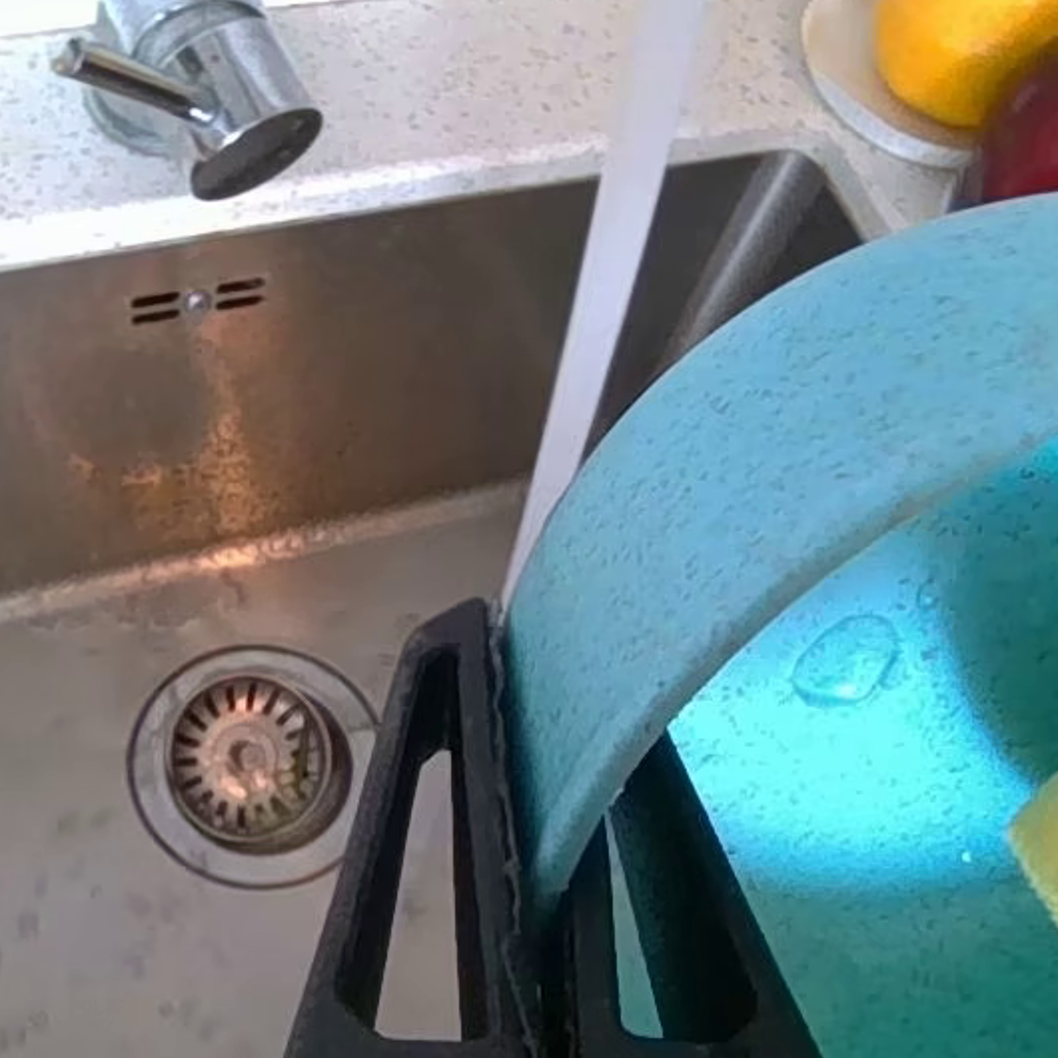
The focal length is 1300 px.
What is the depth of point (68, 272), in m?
0.427
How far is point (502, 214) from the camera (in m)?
0.468
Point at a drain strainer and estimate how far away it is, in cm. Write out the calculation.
Location: (258, 727)
Edge pixels: (212, 877), (277, 648)
Apparent size = √((277 − 212)² + (877 − 648)²) = 238 px
Physical size ≈ 11.0 cm
Depth = focal length × physical size / apparent size = 1300 × 11.0 / 238 = 60.1 cm
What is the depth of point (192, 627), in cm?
59.7
